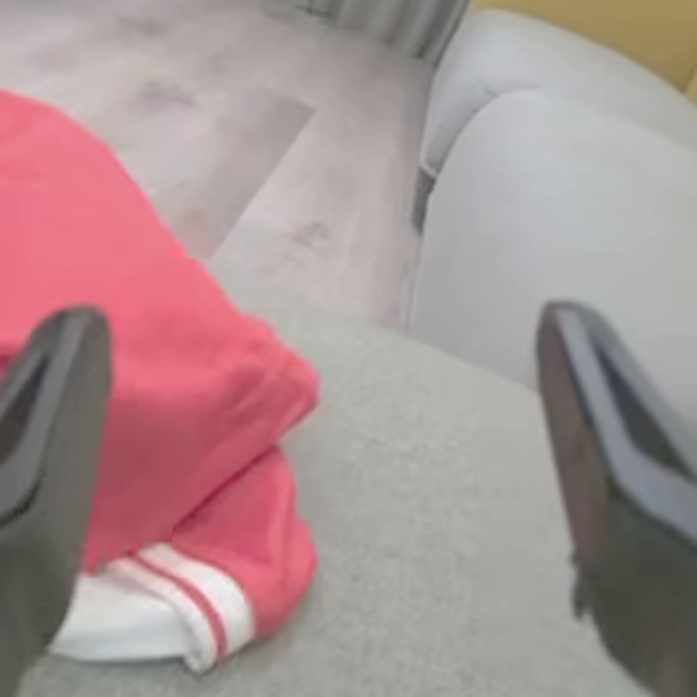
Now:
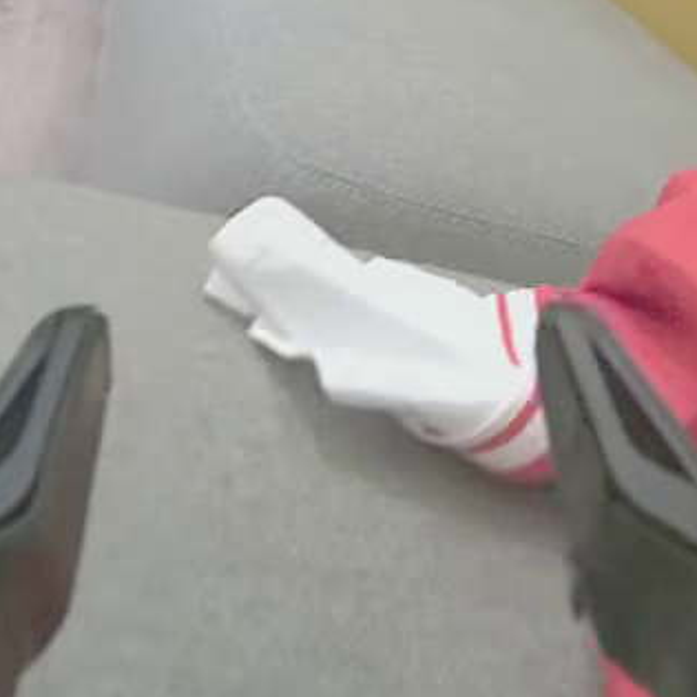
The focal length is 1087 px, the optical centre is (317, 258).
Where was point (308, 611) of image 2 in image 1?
hidden
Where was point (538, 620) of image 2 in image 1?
out of view
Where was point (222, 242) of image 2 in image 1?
hidden
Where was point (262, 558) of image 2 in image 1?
hidden
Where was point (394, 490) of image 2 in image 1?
out of view
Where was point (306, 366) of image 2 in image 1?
hidden
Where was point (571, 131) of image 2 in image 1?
out of view
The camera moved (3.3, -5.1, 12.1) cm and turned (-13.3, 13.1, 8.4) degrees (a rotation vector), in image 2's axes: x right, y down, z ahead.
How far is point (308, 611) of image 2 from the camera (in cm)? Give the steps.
Match in image 1: hidden, so can't triangulate
Depth ≈ 23.7 cm
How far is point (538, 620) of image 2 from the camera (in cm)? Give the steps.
Match in image 1: out of view, so can't triangulate
Depth ≈ 25.8 cm
